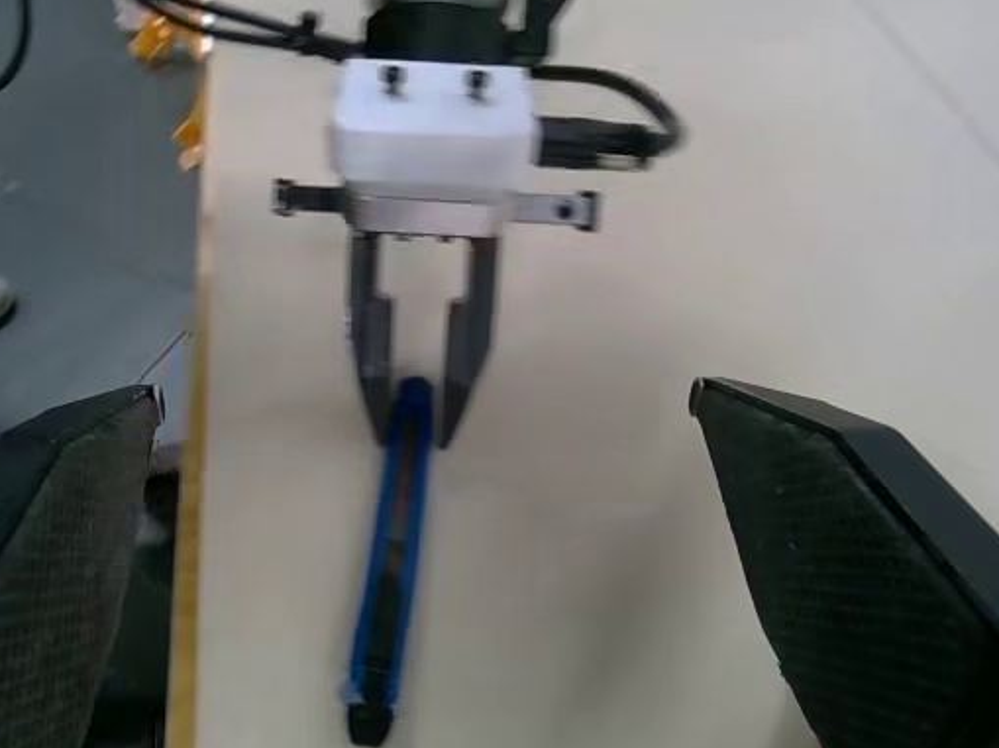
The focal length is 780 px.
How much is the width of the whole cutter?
1.5 cm
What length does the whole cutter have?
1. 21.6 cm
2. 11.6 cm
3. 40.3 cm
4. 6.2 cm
2.
